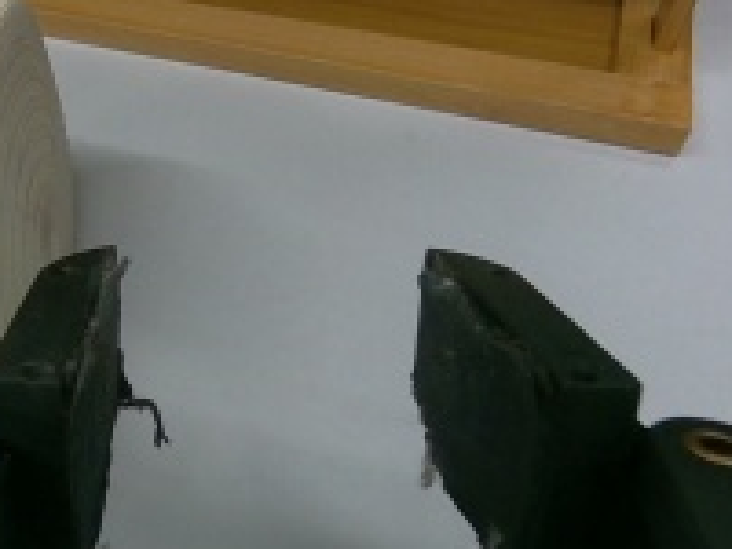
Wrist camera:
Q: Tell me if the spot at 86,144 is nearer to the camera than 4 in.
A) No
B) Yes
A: A) No
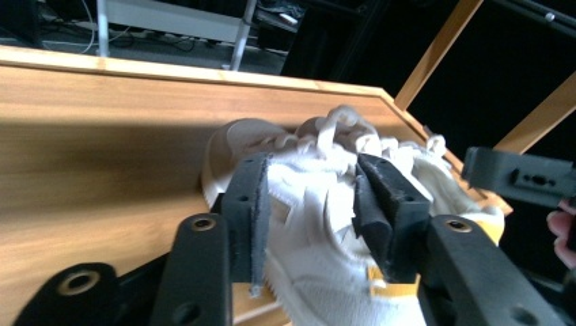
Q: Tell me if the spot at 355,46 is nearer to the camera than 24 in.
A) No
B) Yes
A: A) No
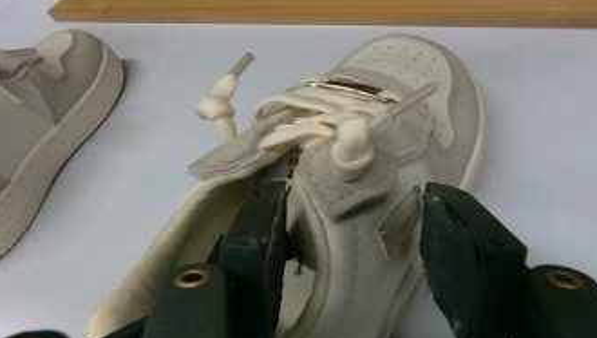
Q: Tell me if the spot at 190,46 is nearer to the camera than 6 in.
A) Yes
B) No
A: B) No
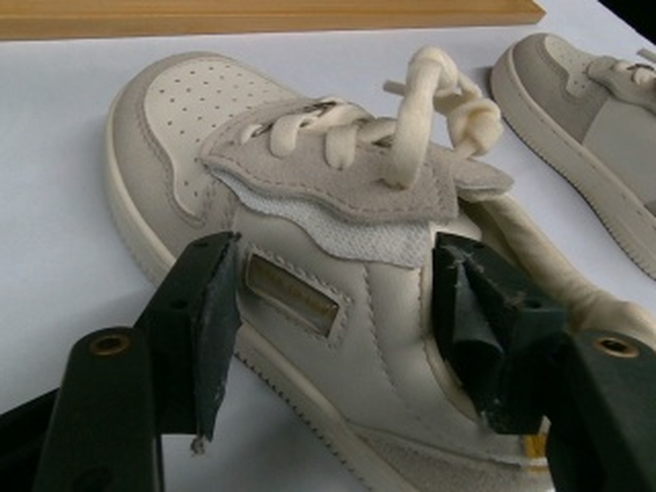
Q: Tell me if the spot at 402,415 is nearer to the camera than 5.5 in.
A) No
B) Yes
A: B) Yes
